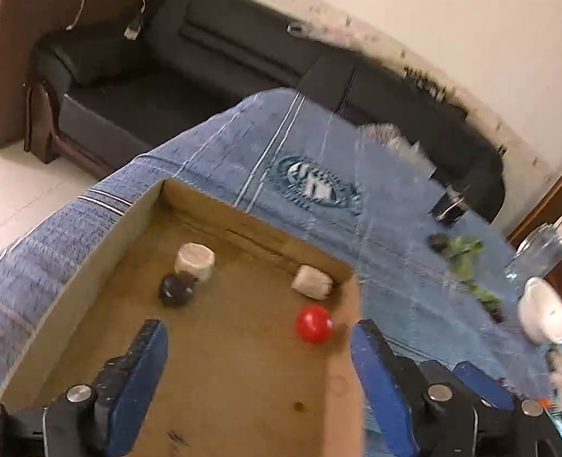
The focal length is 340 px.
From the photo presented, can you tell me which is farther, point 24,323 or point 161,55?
point 161,55

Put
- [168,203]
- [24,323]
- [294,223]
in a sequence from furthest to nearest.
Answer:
[294,223]
[168,203]
[24,323]

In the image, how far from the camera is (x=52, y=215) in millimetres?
245

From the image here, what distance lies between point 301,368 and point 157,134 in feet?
3.221

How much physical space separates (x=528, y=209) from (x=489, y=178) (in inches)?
20.01

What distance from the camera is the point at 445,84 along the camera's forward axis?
1.383 metres

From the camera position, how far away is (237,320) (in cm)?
26.0

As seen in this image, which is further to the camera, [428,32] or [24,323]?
[428,32]

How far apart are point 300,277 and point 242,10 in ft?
4.623

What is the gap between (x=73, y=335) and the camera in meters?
0.184

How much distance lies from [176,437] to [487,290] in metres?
0.519

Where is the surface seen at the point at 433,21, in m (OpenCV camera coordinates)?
(0.724, -0.962, 1.247)

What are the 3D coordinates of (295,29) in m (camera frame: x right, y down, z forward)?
(0.072, -0.845, 1.259)

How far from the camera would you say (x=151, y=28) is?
1.292 m

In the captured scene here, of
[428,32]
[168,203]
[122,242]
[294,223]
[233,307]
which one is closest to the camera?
[122,242]

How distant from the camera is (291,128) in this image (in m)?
0.584

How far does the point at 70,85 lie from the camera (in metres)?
0.993

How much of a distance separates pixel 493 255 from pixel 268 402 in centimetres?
64.3

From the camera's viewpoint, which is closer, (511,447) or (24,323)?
(511,447)

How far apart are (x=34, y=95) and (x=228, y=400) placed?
145.0 centimetres

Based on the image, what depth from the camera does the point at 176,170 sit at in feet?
1.168

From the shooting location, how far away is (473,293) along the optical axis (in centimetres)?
46.7

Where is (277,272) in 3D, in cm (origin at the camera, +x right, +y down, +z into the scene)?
(-0.3, 4.2, 32.1)
